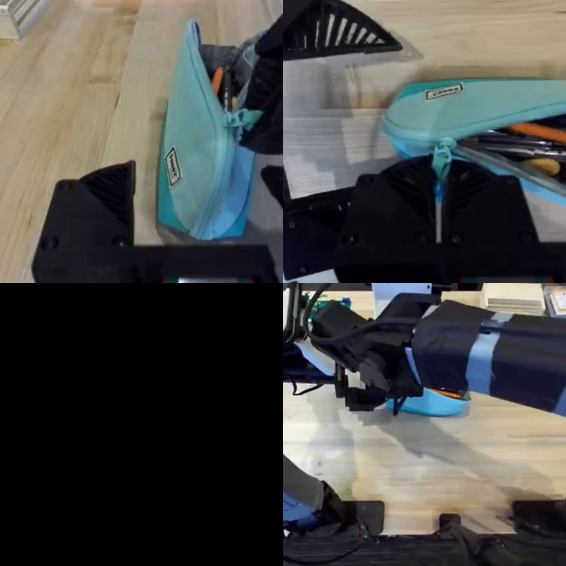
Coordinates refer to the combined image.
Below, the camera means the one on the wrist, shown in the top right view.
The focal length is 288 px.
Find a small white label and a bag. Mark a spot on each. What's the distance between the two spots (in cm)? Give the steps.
Small white label: pixel (442, 93), depth ~ 22.1 cm
Bag: pixel (511, 106), depth ~ 20.1 cm
Gap across the image ~ 4.9 cm
Depth gap = 22.1 - 20.1 = 2.0 cm
Distance = sqrt(gap across the image**2 + depth gap**2) = sqrt(4.9**2 + 2.0**2) = 5.3 cm
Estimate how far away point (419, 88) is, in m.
0.27
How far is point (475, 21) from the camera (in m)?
0.28
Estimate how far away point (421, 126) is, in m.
0.21
